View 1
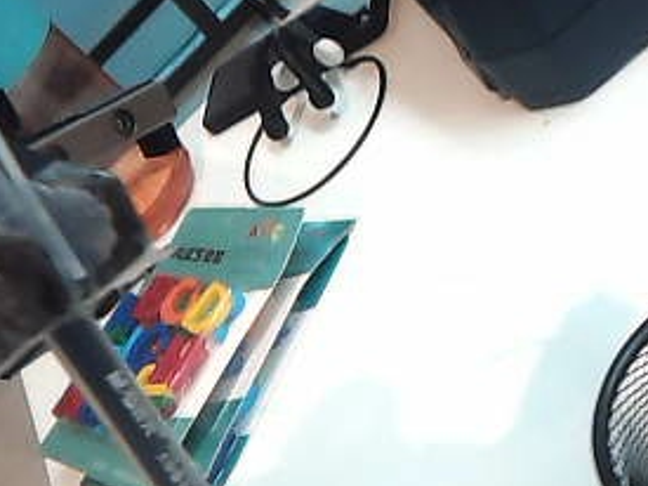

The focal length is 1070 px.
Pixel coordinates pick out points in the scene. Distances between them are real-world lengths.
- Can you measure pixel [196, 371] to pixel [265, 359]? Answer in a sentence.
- The actual distance between pixel [196, 371] and pixel [265, 359] is close to 4.0 cm.
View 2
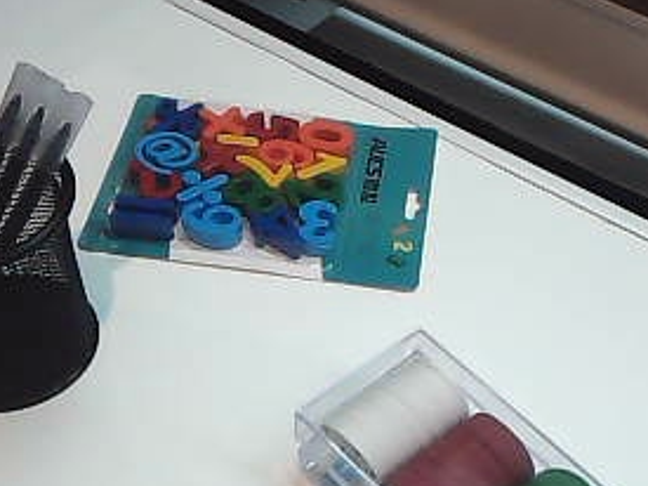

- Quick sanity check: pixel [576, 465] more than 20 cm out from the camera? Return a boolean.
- true
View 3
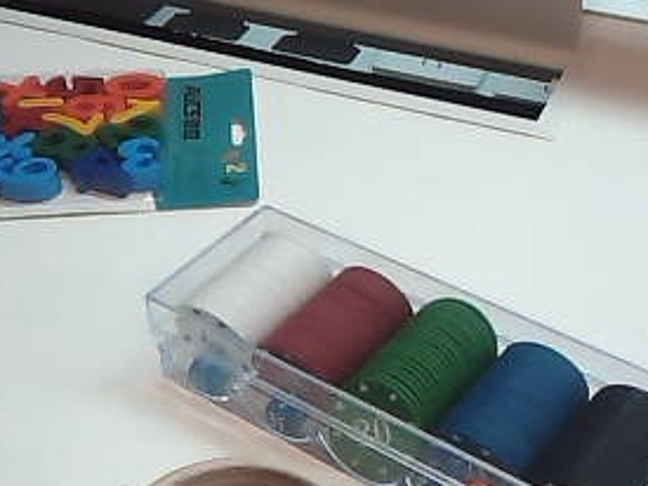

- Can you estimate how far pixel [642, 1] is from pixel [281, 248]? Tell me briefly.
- Pixel [281, 248] and pixel [642, 1] sit about 35.9 cm from each other.
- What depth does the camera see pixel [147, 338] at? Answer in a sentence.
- In this image, the depth of pixel [147, 338] is roughly 46.6 cm.
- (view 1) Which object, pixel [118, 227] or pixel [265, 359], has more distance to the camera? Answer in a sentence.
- Comparing pixel [118, 227] with pixel [265, 359], the object at greater depth is pixel [265, 359].
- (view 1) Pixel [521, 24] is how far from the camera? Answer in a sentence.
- The distance between the camera and pixel [521, 24] comes out to 52.7 cm.
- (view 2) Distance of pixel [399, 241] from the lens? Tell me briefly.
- The camera sees pixel [399, 241] at a depth of 58.1 cm.
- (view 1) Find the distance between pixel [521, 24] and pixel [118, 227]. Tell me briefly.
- The estimated distance from pixel [118, 227] to pixel [521, 24] is 40.7 cm.
